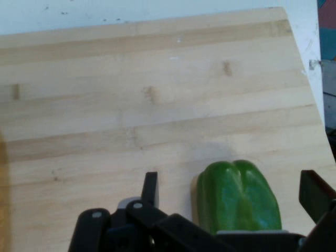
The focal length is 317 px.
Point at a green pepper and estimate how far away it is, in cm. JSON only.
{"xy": [239, 197], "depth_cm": 27.6}
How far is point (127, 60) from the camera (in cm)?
38.5
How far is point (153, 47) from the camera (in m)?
0.392
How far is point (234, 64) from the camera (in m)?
0.388
